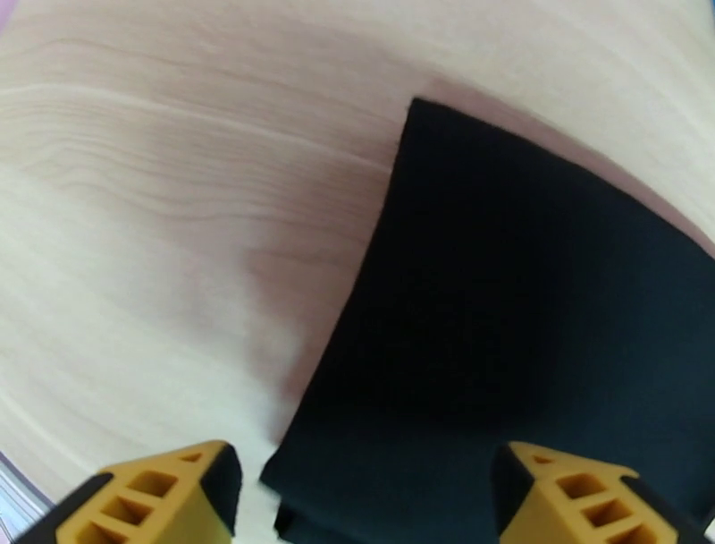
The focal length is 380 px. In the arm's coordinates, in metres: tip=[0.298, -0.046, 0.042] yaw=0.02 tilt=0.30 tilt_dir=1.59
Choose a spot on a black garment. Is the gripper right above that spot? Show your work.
Black garment: at (525, 304)
Going straight down, the gripper lands at: (368, 406)
Gap right in the picture ≈ 0.051 m
Gap up in the picture ≈ 0.035 m
Picture right, in the arm's axes = (cos(yaw), sin(yaw)) = (cos(0.02), sin(0.02)) = (1.000, 0.020)
Picture up, in the arm's axes = (-sin(yaw), cos(yaw)) = (-0.020, 1.000)
Move = gap right * picture right + gap up * picture up = 0.051 * (1.000, 0.020) + 0.035 * (-0.020, 1.000) = (0.050, 0.036) m
New position = tip + move = (0.298, -0.046) + (0.050, 0.036) = (0.348, -0.010) m
Length of the move = sqrt(0.050^2 + 0.036^2) = 0.062 m
Lined up (within 0.02 m)? 0.062 >= 0.02, so no
